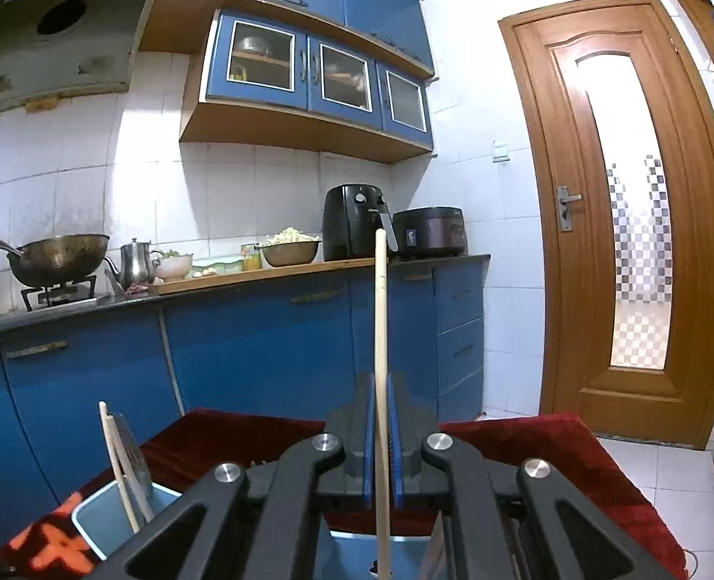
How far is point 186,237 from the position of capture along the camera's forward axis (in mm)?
992

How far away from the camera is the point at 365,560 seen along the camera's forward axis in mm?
97

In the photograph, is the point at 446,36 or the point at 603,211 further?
the point at 446,36

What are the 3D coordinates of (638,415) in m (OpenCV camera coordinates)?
(1.114, 0.495, 0.817)

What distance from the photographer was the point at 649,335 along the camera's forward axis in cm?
81.4

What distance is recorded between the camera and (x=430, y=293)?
106.3 centimetres

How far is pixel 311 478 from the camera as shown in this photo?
2.43 inches

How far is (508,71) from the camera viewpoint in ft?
3.487

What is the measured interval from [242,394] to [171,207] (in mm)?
722

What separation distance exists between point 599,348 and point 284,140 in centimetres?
150.6

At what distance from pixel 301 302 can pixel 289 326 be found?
64 millimetres

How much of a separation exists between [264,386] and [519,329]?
1.073m

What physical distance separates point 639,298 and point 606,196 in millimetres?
408

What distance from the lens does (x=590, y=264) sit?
0.977m

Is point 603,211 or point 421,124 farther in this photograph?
point 421,124

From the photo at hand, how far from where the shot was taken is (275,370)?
0.690 meters

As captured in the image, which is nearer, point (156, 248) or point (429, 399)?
point (156, 248)

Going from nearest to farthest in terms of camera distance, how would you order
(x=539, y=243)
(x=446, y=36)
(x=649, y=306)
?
(x=649, y=306) < (x=539, y=243) < (x=446, y=36)

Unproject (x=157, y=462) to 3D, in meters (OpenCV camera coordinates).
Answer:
(-0.251, 0.208, 0.294)

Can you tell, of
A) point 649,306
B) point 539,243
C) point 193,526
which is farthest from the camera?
point 539,243

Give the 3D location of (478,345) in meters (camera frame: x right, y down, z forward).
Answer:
(0.534, 0.244, 1.319)

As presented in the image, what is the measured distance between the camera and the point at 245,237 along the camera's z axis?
44.90 inches

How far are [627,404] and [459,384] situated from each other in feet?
2.438
